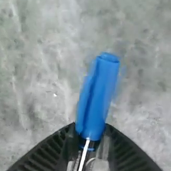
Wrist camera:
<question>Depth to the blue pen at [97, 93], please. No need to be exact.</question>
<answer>That's 11 cm.</answer>
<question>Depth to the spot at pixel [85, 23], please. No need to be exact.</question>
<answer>That's 12 cm.</answer>
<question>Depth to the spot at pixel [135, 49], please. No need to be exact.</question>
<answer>That's 13 cm.</answer>
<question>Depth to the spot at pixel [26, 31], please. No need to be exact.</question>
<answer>That's 13 cm.</answer>
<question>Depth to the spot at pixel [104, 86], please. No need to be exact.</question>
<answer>That's 11 cm.</answer>
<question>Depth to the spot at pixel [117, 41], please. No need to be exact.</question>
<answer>That's 13 cm.</answer>
